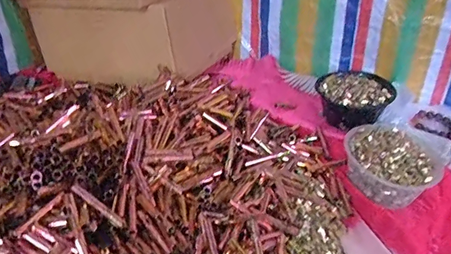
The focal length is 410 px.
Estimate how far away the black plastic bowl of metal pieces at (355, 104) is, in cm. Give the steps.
Endpoints: (315, 90), (396, 90)
Actual size ≈ 18.2 cm
Apparent size = 396 − 315 = 81 px
Depth = focal length × actual size ÷ apparent size = 410 × 18.2 ÷ 81 = 92.1 cm
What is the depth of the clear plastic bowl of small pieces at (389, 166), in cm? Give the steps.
Endpoints: (347, 163), (447, 163)
Actual size ≈ 17.6 cm
Apparent size = 447 − 347 = 100 px
Depth = focal length × actual size ÷ apparent size = 410 × 17.6 ÷ 100 = 72.2 cm
